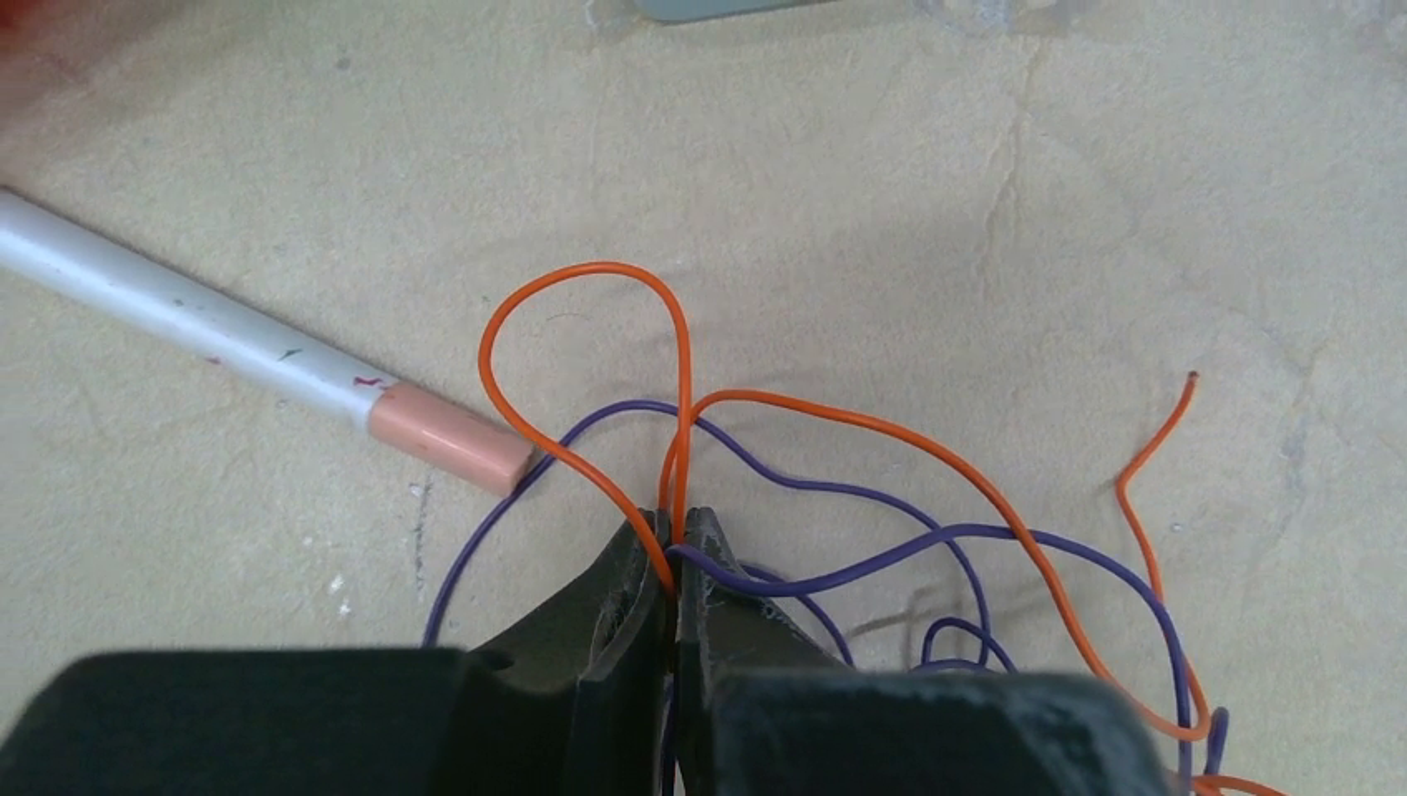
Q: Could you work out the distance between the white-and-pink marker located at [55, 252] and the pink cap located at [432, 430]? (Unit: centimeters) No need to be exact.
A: ~7 cm
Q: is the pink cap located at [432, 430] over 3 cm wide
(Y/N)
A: N
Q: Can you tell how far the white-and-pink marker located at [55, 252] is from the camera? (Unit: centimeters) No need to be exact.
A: Depth: 13 cm.
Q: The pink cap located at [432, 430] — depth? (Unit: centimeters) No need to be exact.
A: 14 cm from the camera.
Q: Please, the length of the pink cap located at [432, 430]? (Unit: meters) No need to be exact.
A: 0.03 m.
